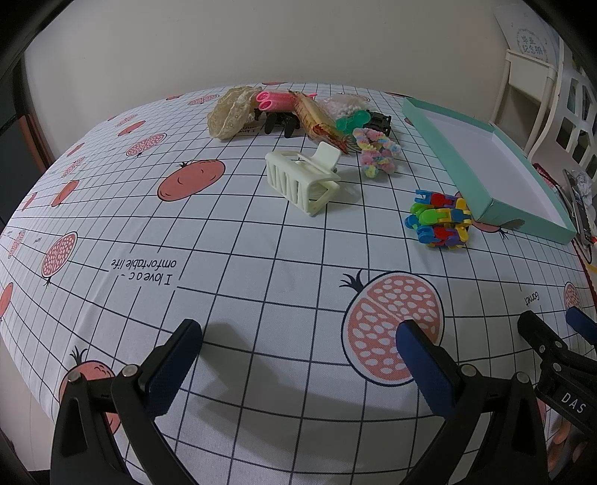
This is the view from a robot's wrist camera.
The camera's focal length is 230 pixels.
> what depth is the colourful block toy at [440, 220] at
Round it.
14 cm
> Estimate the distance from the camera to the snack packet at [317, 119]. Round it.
22 cm
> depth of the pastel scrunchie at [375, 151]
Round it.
19 cm
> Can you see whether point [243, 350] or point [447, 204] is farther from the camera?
point [447, 204]
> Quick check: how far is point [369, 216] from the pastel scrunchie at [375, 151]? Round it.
8 cm
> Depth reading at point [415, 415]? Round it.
8 cm
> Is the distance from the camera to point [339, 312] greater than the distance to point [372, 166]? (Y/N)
N
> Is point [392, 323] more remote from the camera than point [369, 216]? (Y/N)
N
